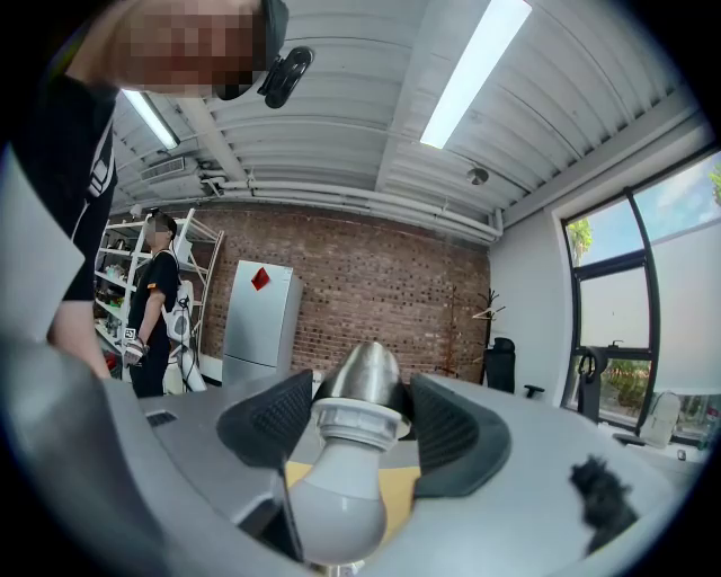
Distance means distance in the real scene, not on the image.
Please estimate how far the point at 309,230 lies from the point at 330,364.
The distance from the point at 309,230 to the point at 330,364 is 172cm.

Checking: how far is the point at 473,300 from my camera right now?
The point at 473,300 has a depth from the camera of 222cm.

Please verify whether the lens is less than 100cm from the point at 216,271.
no

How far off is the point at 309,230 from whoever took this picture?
Measured from the camera, the point at 309,230 is 211cm away.

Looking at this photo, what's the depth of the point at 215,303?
As far as I can tell, the point at 215,303 is 183cm from the camera.

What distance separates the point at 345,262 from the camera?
From the viewpoint of this photo, the point at 345,262 is 209cm away.

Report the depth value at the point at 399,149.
The image puts the point at 399,149 at a depth of 150cm.

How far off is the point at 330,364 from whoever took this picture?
The distance from the camera to the point at 330,364 is 190cm.

